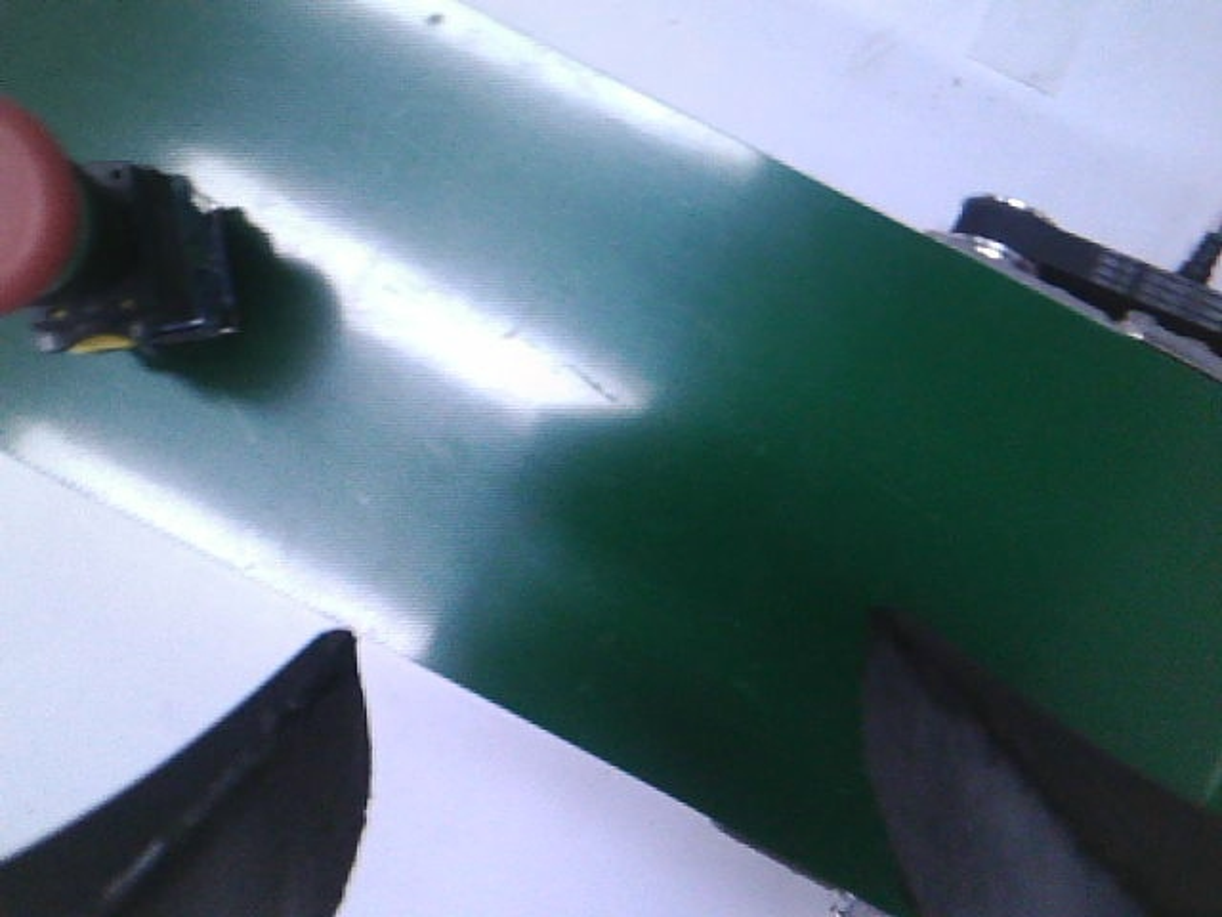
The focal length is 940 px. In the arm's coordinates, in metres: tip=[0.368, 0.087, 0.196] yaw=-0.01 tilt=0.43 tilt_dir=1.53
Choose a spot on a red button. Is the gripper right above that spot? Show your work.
Red button: pixel (41, 199)
Where the gripper would land: (619, 601)
Offset right in the picture: about -0.064 m
Offset up in the picture: about 0.059 m
Picture right, in the arm's axes = (cos(yaw), sin(yaw)) = (cos(-0.01), sin(-0.01)) = (1.000, -0.010)
Picture up, in the arm's axes = (-sin(yaw), cos(yaw)) = (0.010, 1.000)
Move = offset right * picture right + offset up * picture up = -0.064 * (1.000, -0.010) + 0.059 * (0.010, 1.000) = (-0.063, 0.060) m
Target = tip + move = (0.368, 0.087) + (-0.063, 0.060) = (0.305, 0.147) m
Distance to move = sqrt((-0.063)^2 + 0.060^2) = 0.087 m
Lined up (within 0.02 m)? 0.087 >= 0.02, so no
